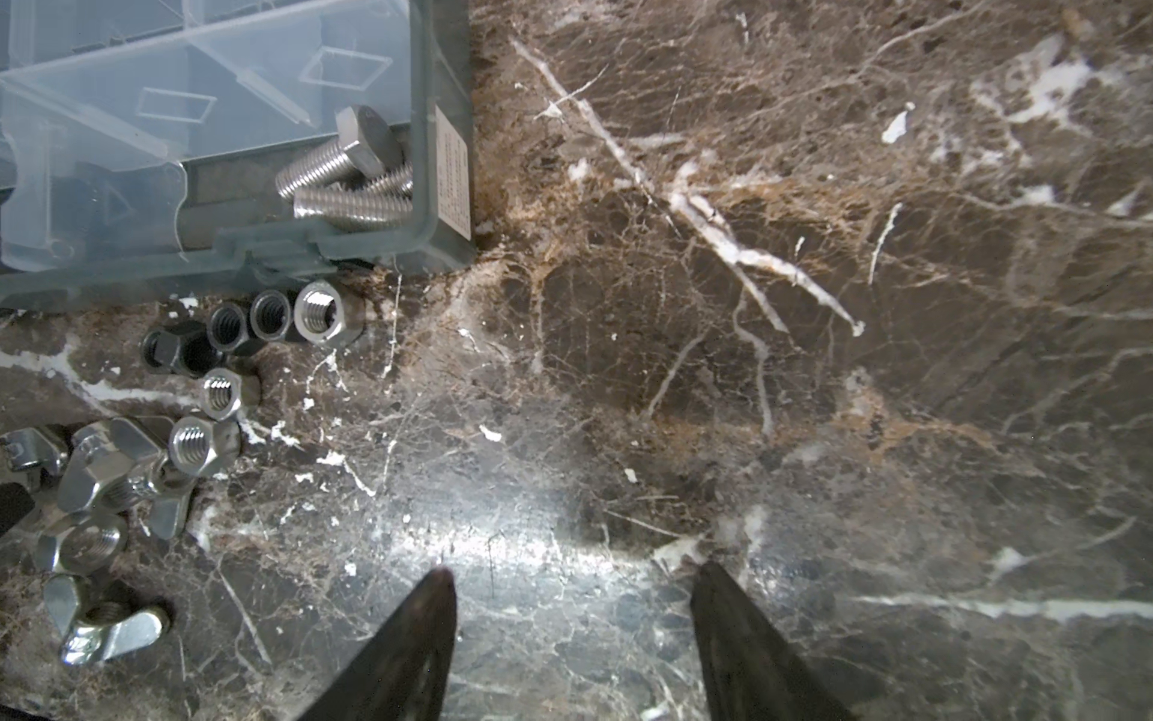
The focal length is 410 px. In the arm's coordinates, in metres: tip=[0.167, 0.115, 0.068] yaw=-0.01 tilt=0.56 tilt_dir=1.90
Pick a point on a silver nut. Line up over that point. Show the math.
Silver nut: at (206, 441)
Going straight down, the gripper lands at: (604, 508)
Gap right in the image ≈ -0.180 m
Gap up in the image ≈ 0.021 m
Image right, in the arm's axes = (cos(yaw), sin(yaw)) = (cos(-0.01), sin(-0.01)) = (1.000, -0.010)
Image up, in the arm's axes = (-sin(yaw), cos(yaw)) = (0.010, 1.000)
Move = gap right * image right + gap up * image up = -0.180 * (1.000, -0.010) + 0.021 * (0.010, 1.000) = (-0.180, 0.023) m
Goal = tip + move = (0.167, 0.115) + (-0.180, 0.023) = (-0.013, 0.138) m
Distance to move = sqrt((-0.180)^2 + 0.023^2) = 0.181 m
Lined up before the move (within 0.02 m)? 0.181 >= 0.02, so no
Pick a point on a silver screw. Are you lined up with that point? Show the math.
Silver screw: at (366, 151)
Going straight down, the gripper lands at: (604, 508)
Gap right in the image ≈ -0.084 m
Gap up in the image ≈ 0.125 m
Image right, in the arm's axes = (cos(yaw), sin(yaw)) = (cos(-0.01), sin(-0.01)) = (1.000, -0.010)
Image up, in the arm's axes = (-sin(yaw), cos(yaw)) = (0.010, 1.000)
Move = gap right * image right + gap up * image up = -0.084 * (1.000, -0.010) + 0.125 * (0.010, 1.000) = (-0.083, 0.126) m
Goal = tip + move = (0.167, 0.115) + (-0.083, 0.126) = (0.084, 0.241) m
Distance to move = sqrt((-0.083)^2 + 0.126^2) = 0.151 m
Lined up (within 0.02 m)? 0.151 >= 0.02, so no
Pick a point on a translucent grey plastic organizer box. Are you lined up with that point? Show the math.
Translucent grey plastic organizer box: at (146, 91)
Going straight down, the gripper lands at: (604, 508)
Gap right in the image ≈ -0.157 m
Gap up in the image ≈ 0.143 m
Image right, in the arm's axes = (cos(yaw), sin(yaw)) = (cos(-0.01), sin(-0.01)) = (1.000, -0.010)
Image up, in the arm's axes = (-sin(yaw), cos(yaw)) = (0.010, 1.000)
Move = gap right * image right + gap up * image up = -0.157 * (1.000, -0.010) + 0.143 * (0.010, 1.000) = (-0.156, 0.145) m
Goal = tip + move = (0.167, 0.115) + (-0.156, 0.145) = (0.011, 0.260) m
Distance to move = sqrt((-0.156)^2 + 0.145^2) = 0.213 m
Lined up (within 0.02 m)? 0.213 >= 0.02, so no
